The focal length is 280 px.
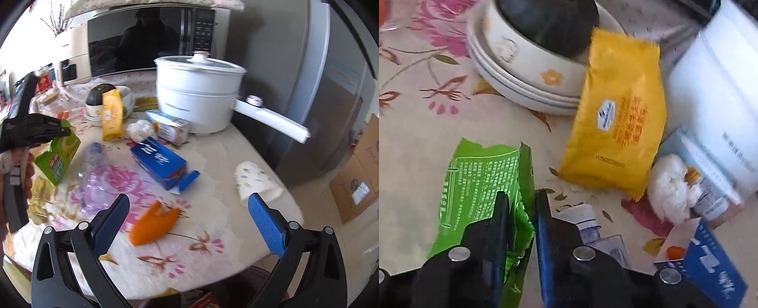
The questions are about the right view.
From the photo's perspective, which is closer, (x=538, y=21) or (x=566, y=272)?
(x=566, y=272)

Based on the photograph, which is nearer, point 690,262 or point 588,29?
point 690,262

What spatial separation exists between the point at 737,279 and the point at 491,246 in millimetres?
258

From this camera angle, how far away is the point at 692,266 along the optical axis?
0.681 feet

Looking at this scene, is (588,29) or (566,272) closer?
(566,272)

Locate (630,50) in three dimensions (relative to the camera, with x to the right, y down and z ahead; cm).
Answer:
(5.2, -8.2, 21.0)

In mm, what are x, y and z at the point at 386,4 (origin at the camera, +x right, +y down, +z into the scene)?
(-194, -163, 223)

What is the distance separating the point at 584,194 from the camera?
0.810ft

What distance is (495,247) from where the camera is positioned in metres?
0.084

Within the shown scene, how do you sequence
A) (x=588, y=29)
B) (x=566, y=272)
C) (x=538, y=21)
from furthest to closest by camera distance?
(x=588, y=29) > (x=538, y=21) > (x=566, y=272)

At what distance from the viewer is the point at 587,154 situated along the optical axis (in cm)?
22.6

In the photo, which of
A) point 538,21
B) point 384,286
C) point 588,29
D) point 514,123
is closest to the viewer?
point 384,286

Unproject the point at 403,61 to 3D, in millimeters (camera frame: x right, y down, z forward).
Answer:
(-165, -94, 235)

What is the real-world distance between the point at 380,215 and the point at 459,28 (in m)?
0.239

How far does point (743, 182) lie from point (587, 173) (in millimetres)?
206

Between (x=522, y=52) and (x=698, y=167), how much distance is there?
0.686 ft

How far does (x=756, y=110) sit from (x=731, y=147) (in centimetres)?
5.1

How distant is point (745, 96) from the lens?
0.240 metres

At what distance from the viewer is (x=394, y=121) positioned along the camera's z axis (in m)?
0.200

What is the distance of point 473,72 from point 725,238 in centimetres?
35.8

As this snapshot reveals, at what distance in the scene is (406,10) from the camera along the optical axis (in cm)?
27.0

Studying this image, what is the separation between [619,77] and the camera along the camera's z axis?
0.215 metres

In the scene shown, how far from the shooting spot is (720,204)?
0.269m
